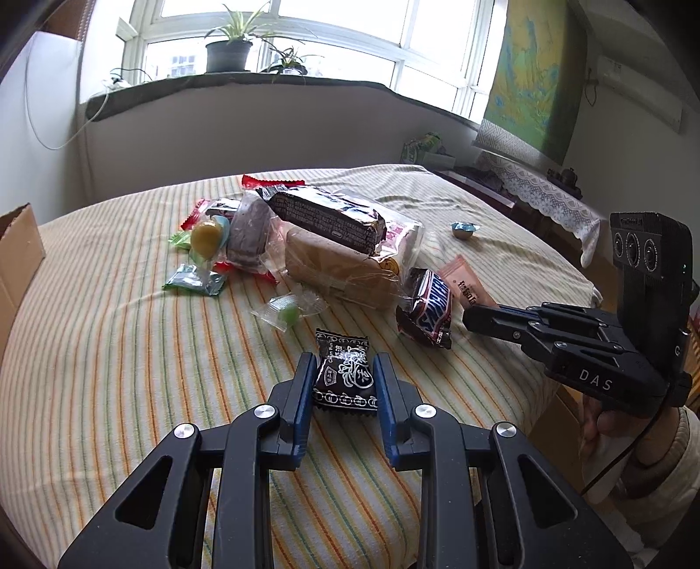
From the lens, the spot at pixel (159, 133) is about 0.488 m away.
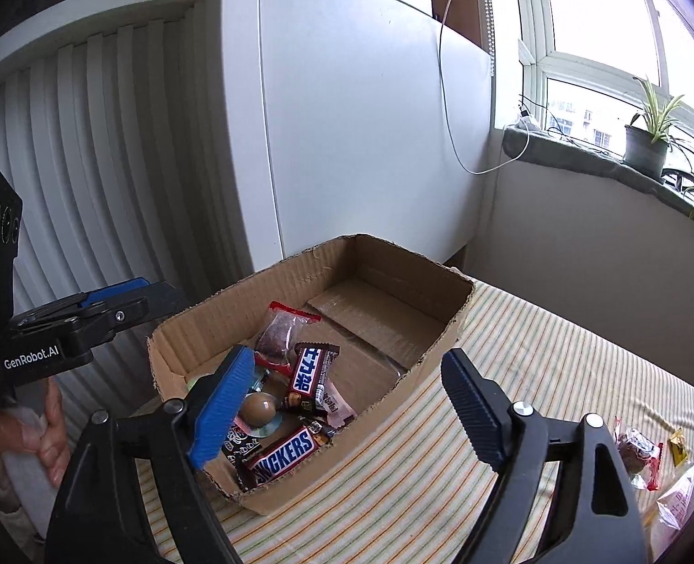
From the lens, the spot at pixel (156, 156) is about 0.248 m away.
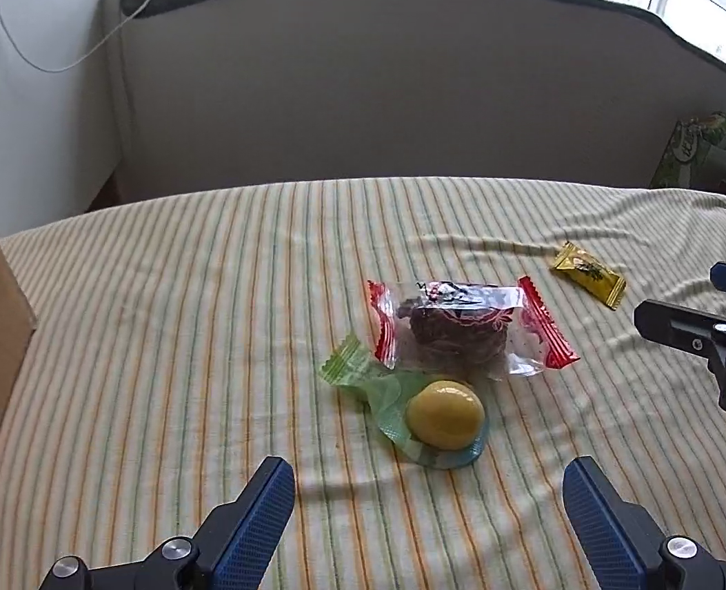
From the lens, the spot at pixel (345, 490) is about 0.137 m away.
